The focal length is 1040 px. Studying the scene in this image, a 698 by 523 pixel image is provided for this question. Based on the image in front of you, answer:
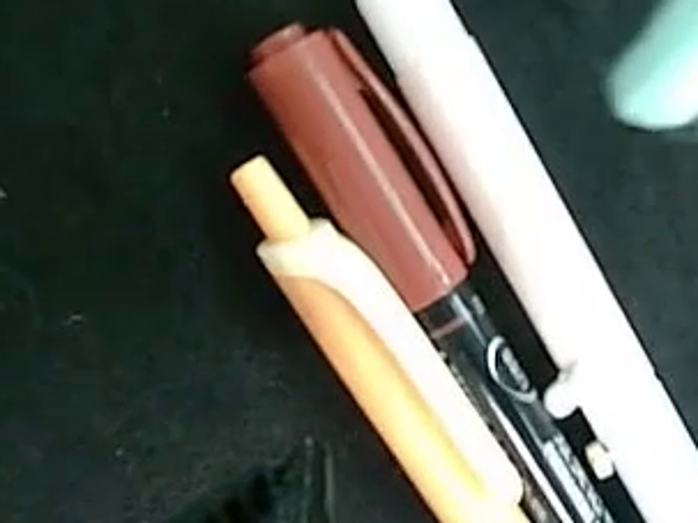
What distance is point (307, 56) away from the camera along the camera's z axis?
0.145 m

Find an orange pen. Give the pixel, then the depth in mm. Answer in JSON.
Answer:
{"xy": [418, 427], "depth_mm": 150}

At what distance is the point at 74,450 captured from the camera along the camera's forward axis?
0.153 meters

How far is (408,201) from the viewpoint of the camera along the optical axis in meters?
0.149

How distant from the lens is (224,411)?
15.8 centimetres

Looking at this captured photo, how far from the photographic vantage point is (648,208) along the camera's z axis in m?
0.175

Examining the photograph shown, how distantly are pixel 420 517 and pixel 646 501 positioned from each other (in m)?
0.036

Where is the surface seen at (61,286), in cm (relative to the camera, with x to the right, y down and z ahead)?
(-4.1, 0.4, 15.2)

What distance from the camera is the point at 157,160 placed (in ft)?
0.508

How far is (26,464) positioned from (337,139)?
0.211ft

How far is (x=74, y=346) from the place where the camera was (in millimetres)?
153

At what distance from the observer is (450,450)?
0.495 ft

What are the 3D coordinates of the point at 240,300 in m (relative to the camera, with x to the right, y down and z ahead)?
(-0.016, 0.006, 0.158)

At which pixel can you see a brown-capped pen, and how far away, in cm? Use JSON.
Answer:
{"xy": [360, 162], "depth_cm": 14.7}

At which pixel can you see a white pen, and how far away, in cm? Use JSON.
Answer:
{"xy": [521, 231], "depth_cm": 15.4}

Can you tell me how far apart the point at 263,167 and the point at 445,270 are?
3.0 cm

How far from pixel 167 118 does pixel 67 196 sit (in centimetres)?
1.8
